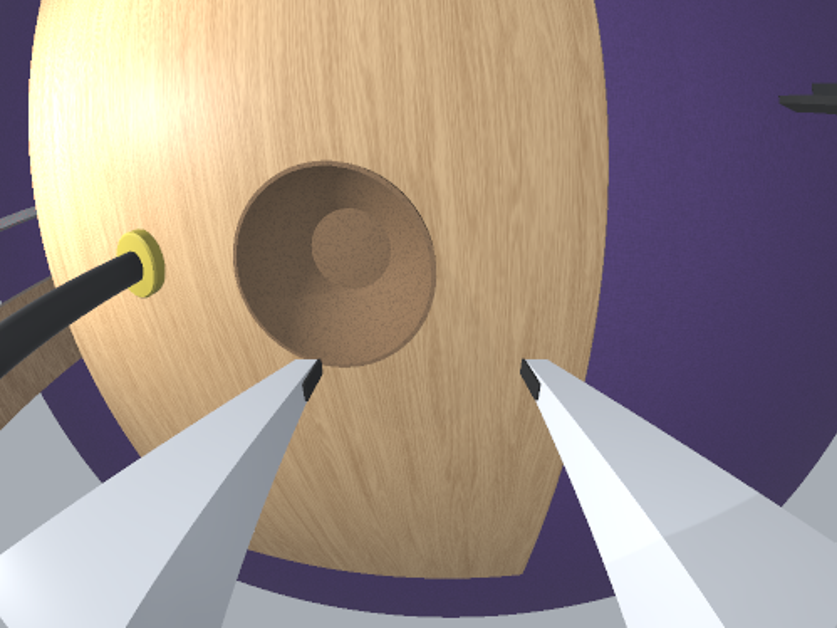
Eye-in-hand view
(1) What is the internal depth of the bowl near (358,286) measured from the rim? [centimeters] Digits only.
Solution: 7
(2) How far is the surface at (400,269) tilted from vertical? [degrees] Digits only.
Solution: 45
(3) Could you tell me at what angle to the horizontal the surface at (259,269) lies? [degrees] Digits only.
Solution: 68
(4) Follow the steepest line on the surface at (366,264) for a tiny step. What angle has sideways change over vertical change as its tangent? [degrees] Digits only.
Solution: 90
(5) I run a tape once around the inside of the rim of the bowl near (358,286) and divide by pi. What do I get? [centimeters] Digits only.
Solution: 16
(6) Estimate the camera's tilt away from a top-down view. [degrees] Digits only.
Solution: 26
